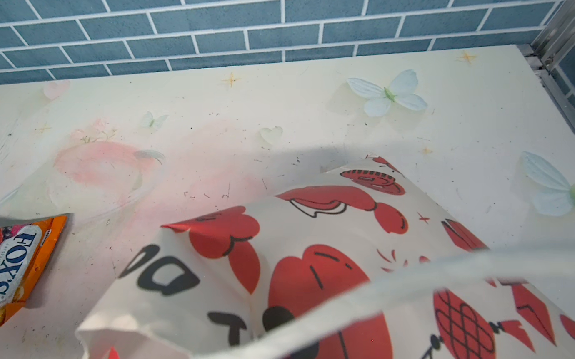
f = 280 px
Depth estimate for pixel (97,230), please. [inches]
13.0 inches

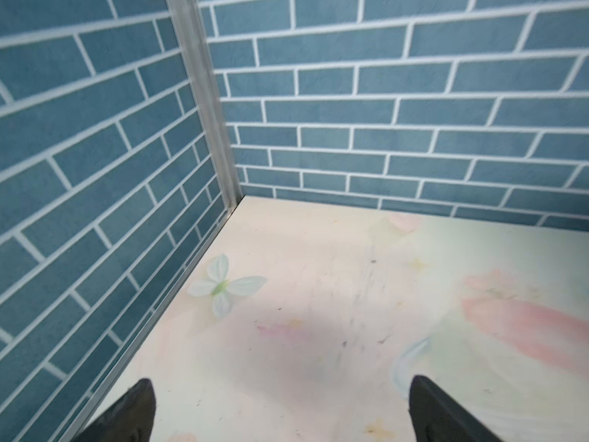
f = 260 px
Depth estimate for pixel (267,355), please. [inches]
11.5 inches

